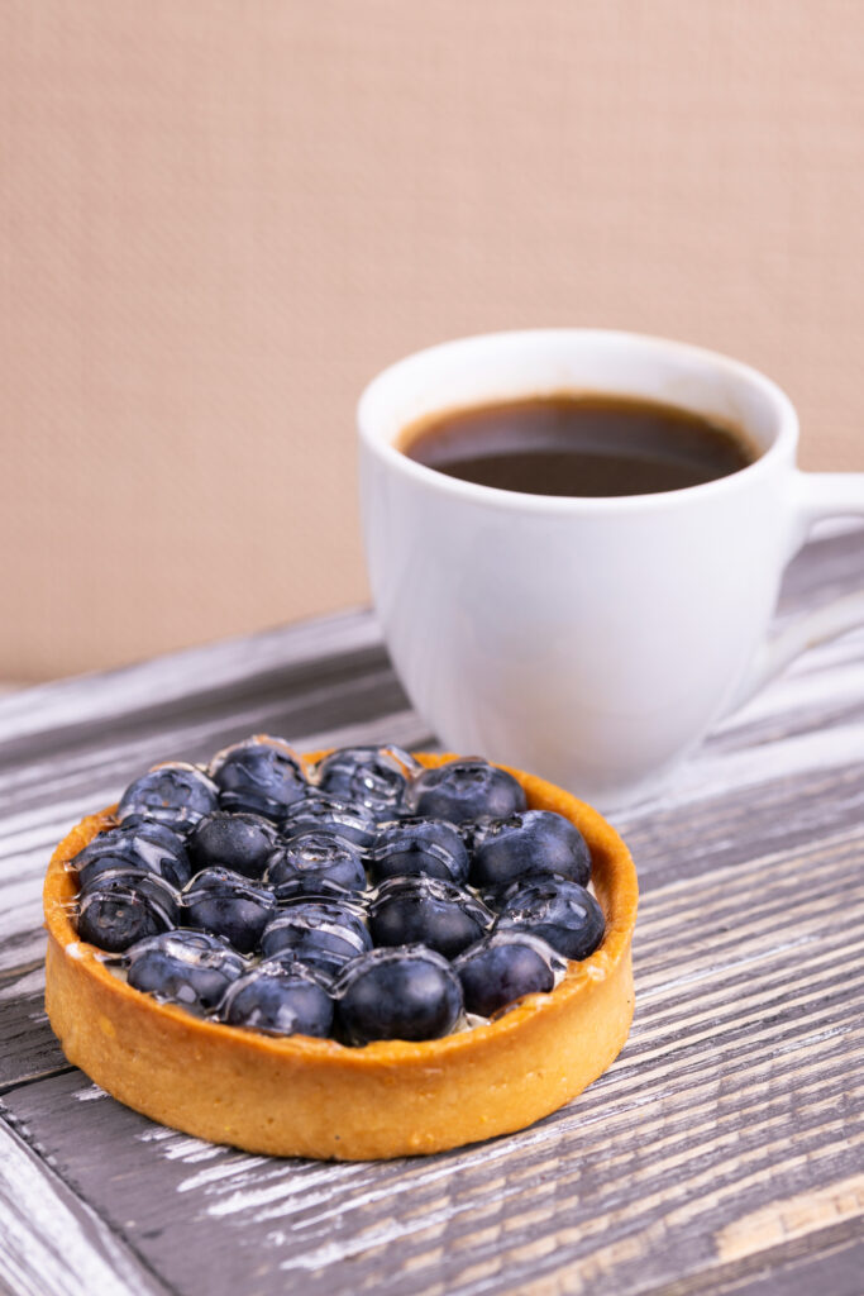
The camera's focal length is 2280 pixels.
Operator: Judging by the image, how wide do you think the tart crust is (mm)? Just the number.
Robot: 76
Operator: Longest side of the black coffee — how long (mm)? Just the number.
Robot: 62
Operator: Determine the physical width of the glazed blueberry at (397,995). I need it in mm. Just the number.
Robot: 17
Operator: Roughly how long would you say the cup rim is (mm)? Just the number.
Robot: 70
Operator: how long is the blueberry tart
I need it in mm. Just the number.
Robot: 80
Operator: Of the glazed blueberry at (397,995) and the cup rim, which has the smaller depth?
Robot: glazed blueberry
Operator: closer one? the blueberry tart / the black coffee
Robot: blueberry tart
